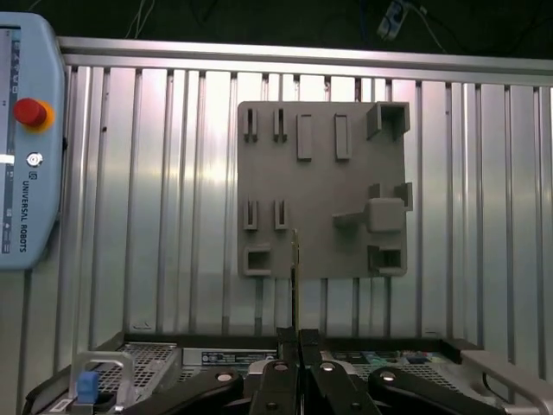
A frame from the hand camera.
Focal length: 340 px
Does the grey fixture tray near [321, 166] stretch wider than 0.1 meters?
Yep.
